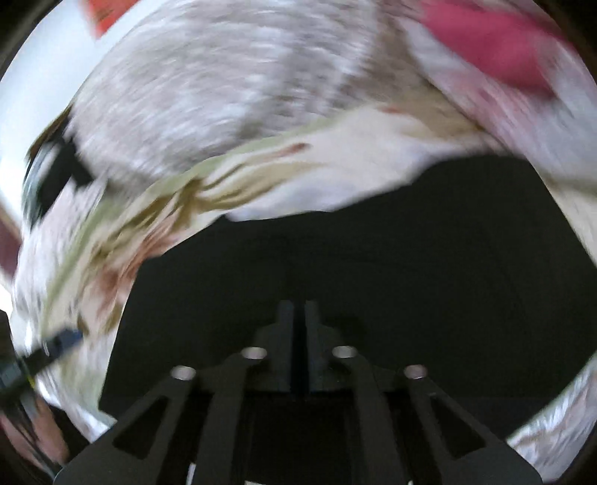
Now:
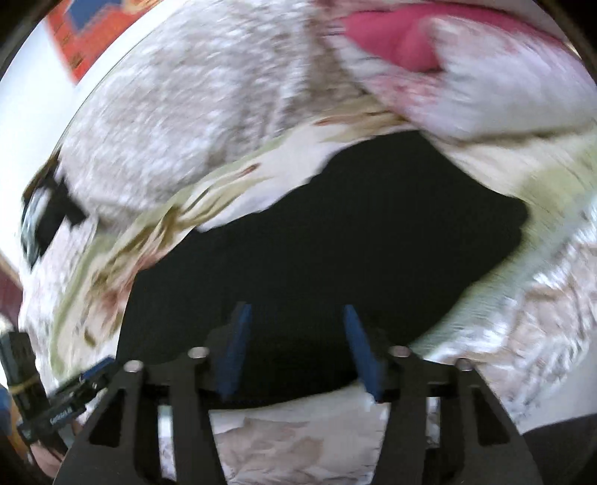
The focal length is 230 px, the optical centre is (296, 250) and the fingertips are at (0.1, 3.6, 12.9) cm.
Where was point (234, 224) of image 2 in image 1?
[283, 220]
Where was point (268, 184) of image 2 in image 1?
[324, 174]
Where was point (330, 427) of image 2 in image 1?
out of view
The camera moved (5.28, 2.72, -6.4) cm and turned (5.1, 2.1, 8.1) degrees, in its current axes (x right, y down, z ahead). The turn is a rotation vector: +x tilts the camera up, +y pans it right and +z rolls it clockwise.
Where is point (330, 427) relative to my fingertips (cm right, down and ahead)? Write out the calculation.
In image 1: out of view, so can't triangulate
Depth by eye ≈ 11.8 cm
Right of the camera ≈ 2.2 cm
Down from the camera ≈ 11.8 cm
Offset = (right, down, depth) - fingertips = (2.2, 11.8, 11.8) - (0.1, 3.6, 12.9) = (2.1, 8.2, -1.1) cm
Between the fingers? no
